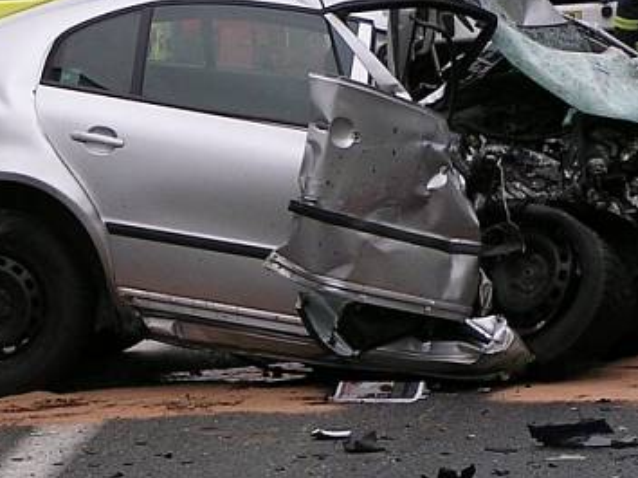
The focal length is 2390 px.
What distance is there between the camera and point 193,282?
8.66 m

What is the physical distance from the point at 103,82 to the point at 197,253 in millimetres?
825

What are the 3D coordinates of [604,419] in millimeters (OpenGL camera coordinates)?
(956, -603, -8121)

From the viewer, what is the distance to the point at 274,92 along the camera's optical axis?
8.78m

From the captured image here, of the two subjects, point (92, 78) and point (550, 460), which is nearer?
point (550, 460)

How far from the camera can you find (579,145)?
902cm

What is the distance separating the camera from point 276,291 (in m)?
8.59

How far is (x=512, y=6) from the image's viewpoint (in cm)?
960

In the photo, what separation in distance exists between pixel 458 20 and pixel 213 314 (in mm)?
1599

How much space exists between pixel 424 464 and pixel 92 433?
4.05ft

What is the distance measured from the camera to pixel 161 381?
9553 mm

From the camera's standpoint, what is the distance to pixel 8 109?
8.92m

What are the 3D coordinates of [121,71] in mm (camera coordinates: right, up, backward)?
(-743, 631, -8988)

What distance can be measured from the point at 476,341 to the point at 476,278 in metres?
0.27

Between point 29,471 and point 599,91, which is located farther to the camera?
point 599,91

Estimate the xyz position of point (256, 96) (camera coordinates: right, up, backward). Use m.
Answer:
(-0.23, 0.52, -8.79)

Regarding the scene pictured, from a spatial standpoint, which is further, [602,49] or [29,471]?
[602,49]

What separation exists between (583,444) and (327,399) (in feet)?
4.31

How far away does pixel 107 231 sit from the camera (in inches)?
344

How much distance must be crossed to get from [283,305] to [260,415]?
42 centimetres

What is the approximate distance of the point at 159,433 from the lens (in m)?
8.12
